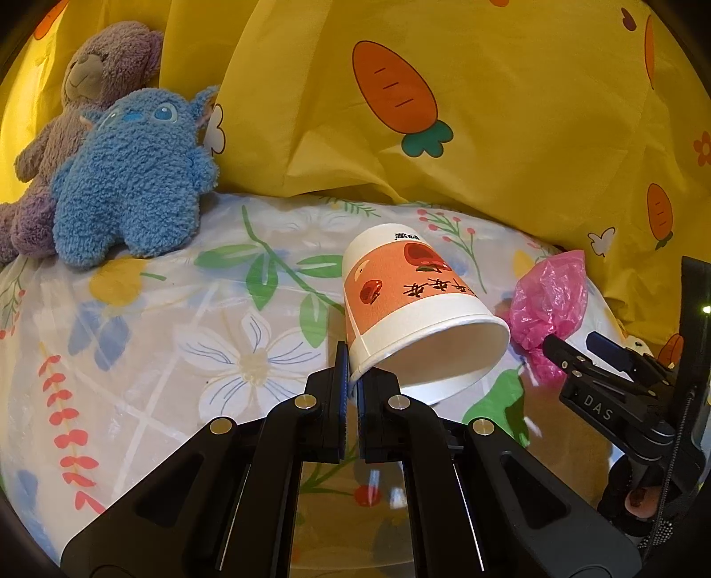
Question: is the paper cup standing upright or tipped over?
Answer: tipped over

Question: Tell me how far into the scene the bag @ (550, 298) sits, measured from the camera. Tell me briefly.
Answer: 16.3 centimeters.

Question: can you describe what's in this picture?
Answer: a black gripper is at a tipped paper cup on a floral cover, with a pink plastic bag, two plush toys and a yellow carrot-print cloth around it.

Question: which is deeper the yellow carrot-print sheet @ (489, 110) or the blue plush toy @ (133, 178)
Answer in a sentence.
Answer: My answer is the yellow carrot-print sheet.

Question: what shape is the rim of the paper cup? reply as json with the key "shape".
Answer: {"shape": "round"}

